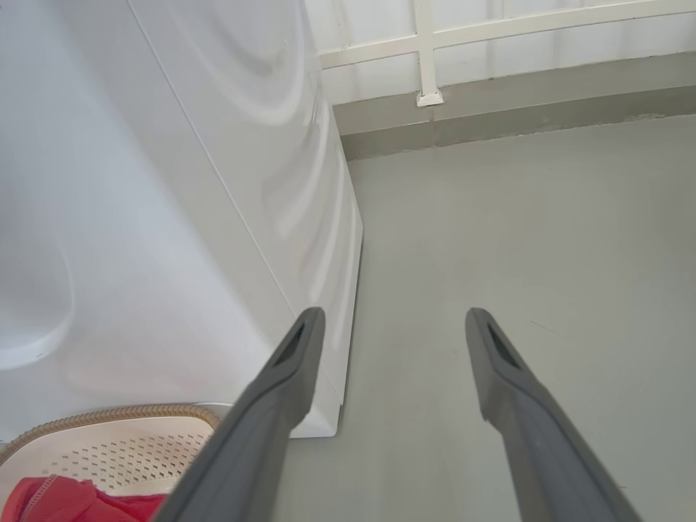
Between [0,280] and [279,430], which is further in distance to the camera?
[0,280]

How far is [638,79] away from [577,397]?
2.864 ft

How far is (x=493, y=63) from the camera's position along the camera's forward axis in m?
0.992

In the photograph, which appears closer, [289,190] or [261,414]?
[261,414]

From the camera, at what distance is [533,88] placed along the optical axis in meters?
0.906

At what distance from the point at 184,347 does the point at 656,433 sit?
48.2 centimetres

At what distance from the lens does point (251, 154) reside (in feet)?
0.958

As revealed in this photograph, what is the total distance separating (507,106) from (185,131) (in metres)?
0.874

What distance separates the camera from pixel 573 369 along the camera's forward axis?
1.380 feet

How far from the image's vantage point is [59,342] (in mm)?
318

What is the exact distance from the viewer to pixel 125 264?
0.793ft

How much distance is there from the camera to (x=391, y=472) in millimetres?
398

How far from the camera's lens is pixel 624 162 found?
69.2cm

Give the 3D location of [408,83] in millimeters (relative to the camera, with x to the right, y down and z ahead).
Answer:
(172, -502, 986)

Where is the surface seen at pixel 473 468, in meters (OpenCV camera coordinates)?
(0.136, 0.227, 0.375)

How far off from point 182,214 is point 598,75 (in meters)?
1.110

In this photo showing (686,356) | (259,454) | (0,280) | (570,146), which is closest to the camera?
(259,454)
